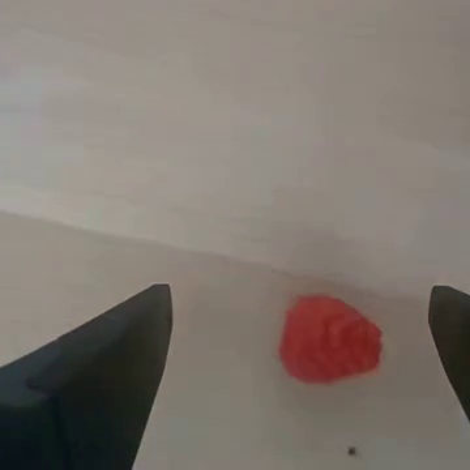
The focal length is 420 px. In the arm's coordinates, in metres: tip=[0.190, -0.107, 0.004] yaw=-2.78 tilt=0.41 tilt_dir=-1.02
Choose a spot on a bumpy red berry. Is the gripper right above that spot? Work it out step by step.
Bumpy red berry: at (330, 338)
Spot straight below the gripper: (310, 297)
Gap right in the picture ≈ 0.007 m
Gap up in the picture ≈ -0.011 m
Picture right, in the arm's axes = (cos(yaw), sin(yaw)) = (cos(-2.78), sin(-2.78)) = (-0.935, -0.354)
Picture up, in the arm's axes = (-sin(yaw), cos(yaw)) = (0.354, -0.935)
Move = gap right * picture right + gap up * picture up = 0.007 * (-0.935, -0.354) + (-0.011) * (0.354, -0.935) = (-0.010, 0.008) m
Target = tip + move = (0.190, -0.107) + (-0.010, 0.008) = (0.180, -0.099) m
Length of the move = sqrt((-0.010)^2 + 0.008^2) = 0.013 m
Lined up (within 0.02 m)? 0.013 < 0.02, so yes
